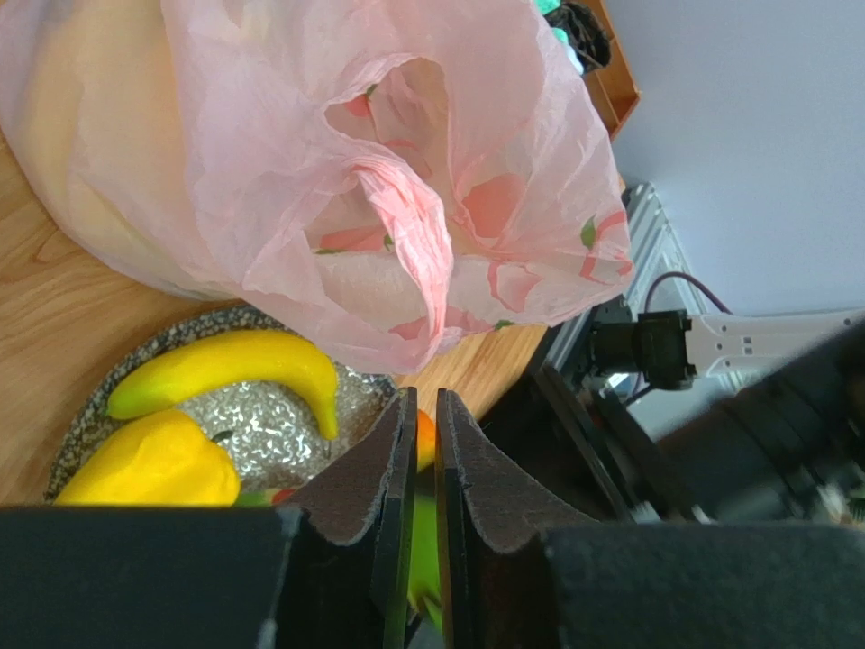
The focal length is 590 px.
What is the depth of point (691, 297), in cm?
96.5
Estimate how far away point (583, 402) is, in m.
0.275
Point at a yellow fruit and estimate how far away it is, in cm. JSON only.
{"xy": [250, 354], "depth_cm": 37.8}
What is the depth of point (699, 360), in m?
0.600
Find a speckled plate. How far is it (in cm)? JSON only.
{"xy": [259, 420], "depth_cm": 41.5}
